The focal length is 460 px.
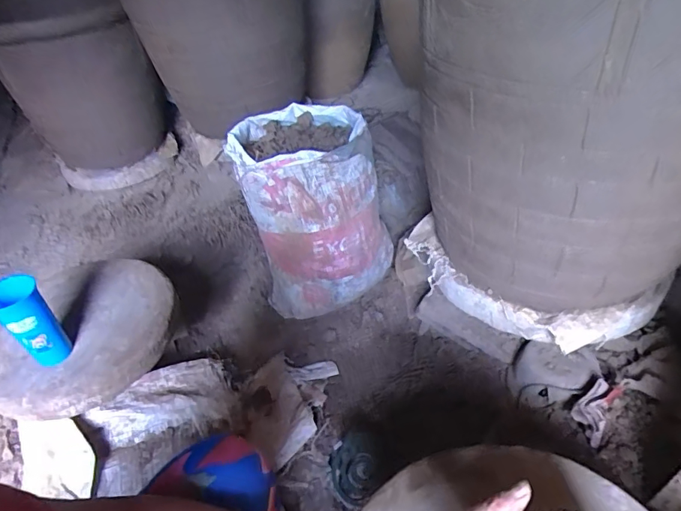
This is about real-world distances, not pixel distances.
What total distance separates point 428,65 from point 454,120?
7.2cm

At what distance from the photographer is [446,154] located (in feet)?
2.065

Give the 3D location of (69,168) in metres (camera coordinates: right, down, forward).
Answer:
(-0.788, -0.254, 1.347)

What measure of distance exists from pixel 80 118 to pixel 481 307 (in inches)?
42.26

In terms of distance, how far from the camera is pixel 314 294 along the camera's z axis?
3.377 ft

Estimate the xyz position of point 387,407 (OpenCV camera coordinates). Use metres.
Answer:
(0.087, 0.280, 0.852)

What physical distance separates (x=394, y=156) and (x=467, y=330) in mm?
610

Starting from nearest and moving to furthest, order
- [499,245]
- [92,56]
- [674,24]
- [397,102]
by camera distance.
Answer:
[674,24], [499,245], [92,56], [397,102]

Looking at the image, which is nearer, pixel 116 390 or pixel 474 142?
pixel 474 142

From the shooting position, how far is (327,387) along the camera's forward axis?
0.928 m

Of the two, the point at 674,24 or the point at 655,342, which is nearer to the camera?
the point at 674,24

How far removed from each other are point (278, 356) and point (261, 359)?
1.50 inches

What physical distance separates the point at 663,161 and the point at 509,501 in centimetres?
35.7

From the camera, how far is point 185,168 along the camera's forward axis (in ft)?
4.873

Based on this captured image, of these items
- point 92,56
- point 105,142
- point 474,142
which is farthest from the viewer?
point 105,142

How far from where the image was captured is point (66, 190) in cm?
155.9

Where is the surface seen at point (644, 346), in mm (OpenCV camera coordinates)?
(501, 150, 762)

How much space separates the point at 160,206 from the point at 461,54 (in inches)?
45.22

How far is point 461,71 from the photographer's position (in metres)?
0.493

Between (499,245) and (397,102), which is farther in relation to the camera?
(397,102)

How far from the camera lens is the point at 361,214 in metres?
0.949

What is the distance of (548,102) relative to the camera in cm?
45.7

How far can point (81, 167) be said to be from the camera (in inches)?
52.26
